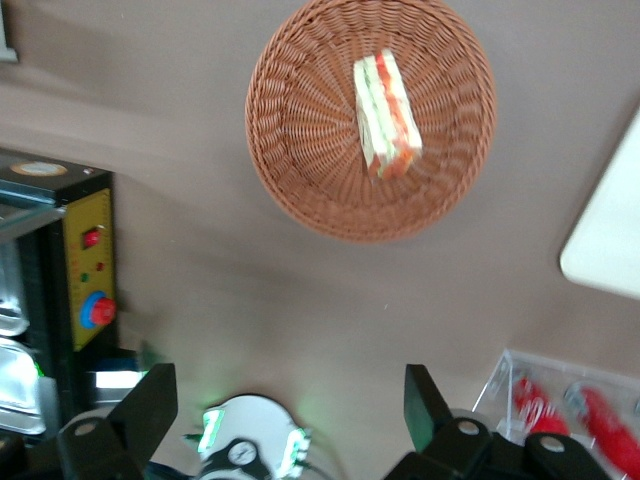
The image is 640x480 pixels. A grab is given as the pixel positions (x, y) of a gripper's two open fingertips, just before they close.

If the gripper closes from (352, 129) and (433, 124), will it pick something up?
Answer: Yes

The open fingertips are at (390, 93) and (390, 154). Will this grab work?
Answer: No

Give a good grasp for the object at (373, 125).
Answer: [[362, 135], [419, 114]]

